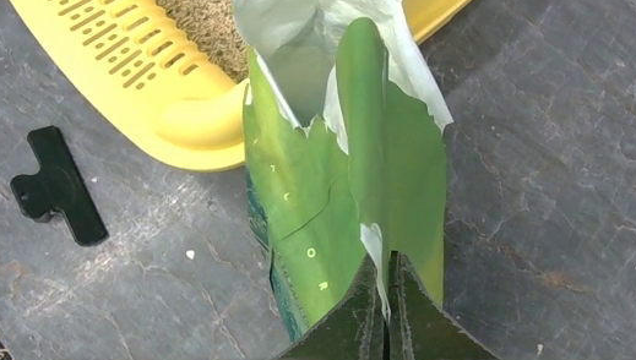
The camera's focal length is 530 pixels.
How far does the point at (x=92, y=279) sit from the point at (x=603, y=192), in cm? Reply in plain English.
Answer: Straight-line distance, the point at (x=603, y=192) to the point at (x=92, y=279): 42.0 centimeters.
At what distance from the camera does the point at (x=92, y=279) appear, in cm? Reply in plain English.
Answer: The camera sees the point at (x=92, y=279) at a depth of 43.5 centimeters.
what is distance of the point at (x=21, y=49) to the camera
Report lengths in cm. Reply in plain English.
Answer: The distance from the camera to the point at (x=21, y=49) is 47.6 centimeters.
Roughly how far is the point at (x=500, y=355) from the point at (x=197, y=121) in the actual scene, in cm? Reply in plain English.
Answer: The distance separating the point at (x=500, y=355) and the point at (x=197, y=121) is roughly 28.5 centimeters.
